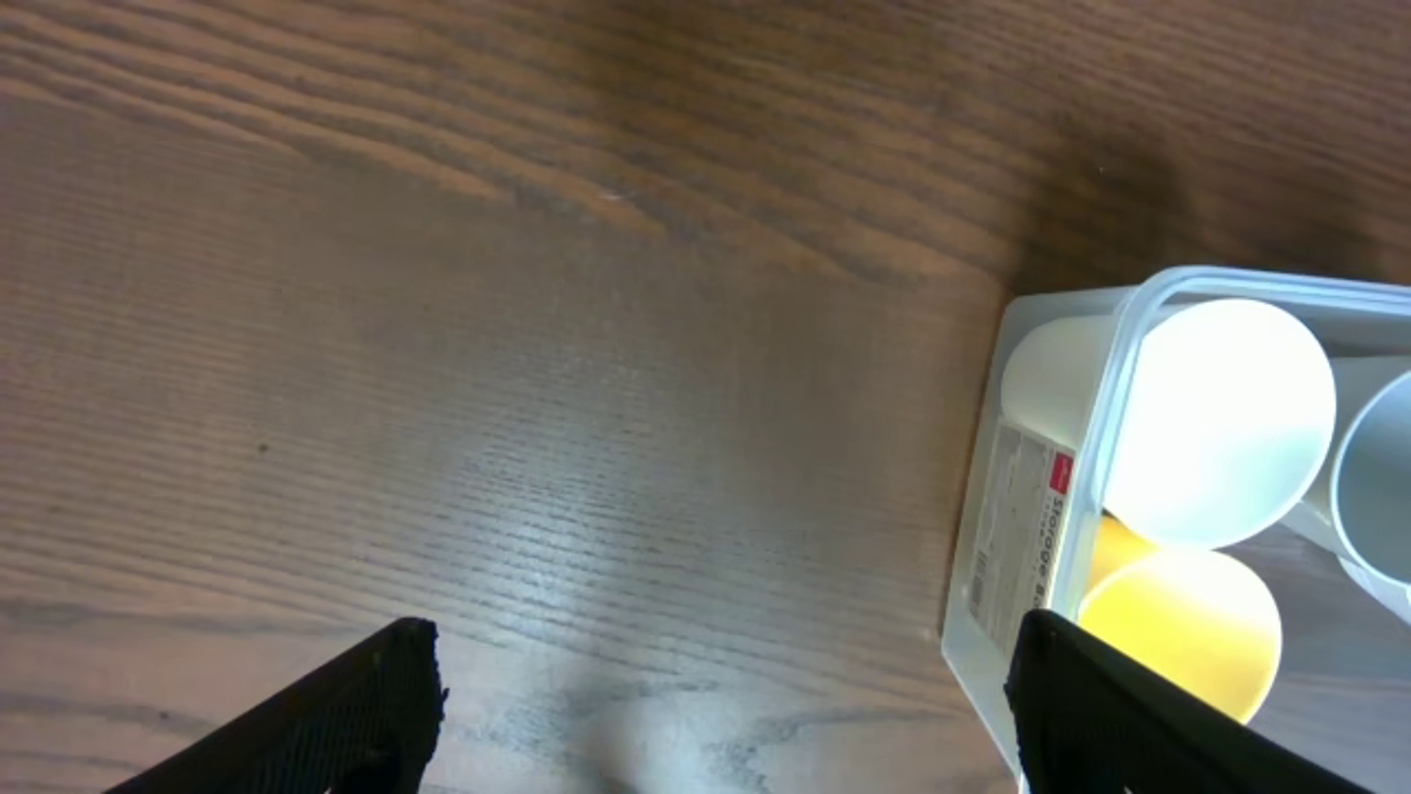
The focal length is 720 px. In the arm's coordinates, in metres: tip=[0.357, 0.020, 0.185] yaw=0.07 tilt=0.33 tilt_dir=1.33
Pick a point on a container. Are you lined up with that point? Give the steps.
Container: at (1030, 495)
Spot straight below the gripper: (658, 411)
Gap right in the picture ~ 0.126 m
Gap up in the picture ~ -0.019 m
Picture right, in the arm's axes = (cos(yaw), sin(yaw)) = (cos(0.07), sin(0.07)) = (0.998, 0.070)
Picture up, in the arm's axes = (-sin(yaw), cos(yaw)) = (-0.070, 0.998)
Move = gap right * picture right + gap up * picture up = 0.126 * (0.998, 0.070) + (-0.019) * (-0.070, 0.998) = (0.127, -0.010) m
New position = tip + move = (0.357, 0.020) + (0.127, -0.010) = (0.484, 0.010) m
Length of the move = sqrt(0.127**2 + (-0.010)**2) = 0.127 m
Lined up (within 0.02 m)? 0.127 >= 0.02, so no
